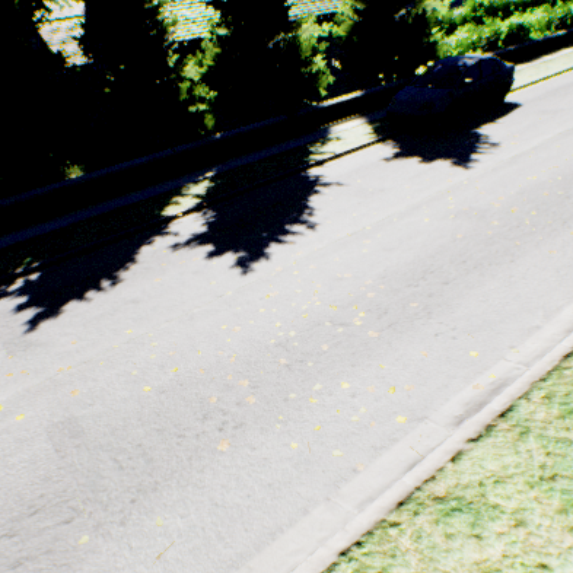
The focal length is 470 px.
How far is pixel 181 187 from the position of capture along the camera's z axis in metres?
13.6

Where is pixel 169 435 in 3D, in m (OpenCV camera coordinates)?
(-1.29, 1.65, 4.93)

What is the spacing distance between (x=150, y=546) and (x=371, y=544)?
1.88m

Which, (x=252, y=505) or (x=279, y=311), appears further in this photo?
(x=279, y=311)

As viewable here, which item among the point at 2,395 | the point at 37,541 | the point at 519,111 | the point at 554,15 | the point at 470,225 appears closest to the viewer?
the point at 37,541

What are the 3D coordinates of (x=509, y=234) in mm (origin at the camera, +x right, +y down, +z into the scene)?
(3755, -828, 8159)

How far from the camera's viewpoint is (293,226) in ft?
32.4

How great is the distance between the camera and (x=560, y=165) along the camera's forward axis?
1080cm

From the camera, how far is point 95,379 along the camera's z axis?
19.8 feet

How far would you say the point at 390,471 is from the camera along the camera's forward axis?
415cm

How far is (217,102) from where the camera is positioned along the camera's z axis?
17.5 metres

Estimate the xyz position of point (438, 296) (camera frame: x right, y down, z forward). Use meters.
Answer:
(2.14, 0.19, 6.71)

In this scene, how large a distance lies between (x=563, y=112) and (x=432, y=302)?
38.1 ft

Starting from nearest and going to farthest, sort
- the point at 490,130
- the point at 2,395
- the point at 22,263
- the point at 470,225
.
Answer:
the point at 2,395
the point at 470,225
the point at 22,263
the point at 490,130

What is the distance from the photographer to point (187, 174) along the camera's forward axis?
48.8ft

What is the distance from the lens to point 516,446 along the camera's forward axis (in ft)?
13.4

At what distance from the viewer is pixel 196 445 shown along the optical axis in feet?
15.6

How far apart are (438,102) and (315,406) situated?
12.6 meters

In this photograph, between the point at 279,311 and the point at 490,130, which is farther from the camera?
the point at 490,130

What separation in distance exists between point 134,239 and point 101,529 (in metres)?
7.64

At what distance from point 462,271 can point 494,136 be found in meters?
8.16

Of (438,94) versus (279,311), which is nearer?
(279,311)

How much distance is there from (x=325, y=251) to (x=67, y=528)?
19.7 feet
